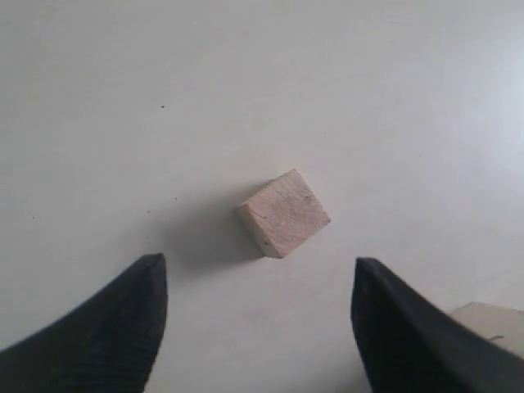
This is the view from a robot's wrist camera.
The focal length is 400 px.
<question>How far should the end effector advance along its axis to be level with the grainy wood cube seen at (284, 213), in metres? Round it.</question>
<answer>0.11 metres forward.</answer>
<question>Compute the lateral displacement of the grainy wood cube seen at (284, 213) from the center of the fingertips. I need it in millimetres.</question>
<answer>Roughly 12 millimetres right for the grainy wood cube seen at (284, 213).</answer>
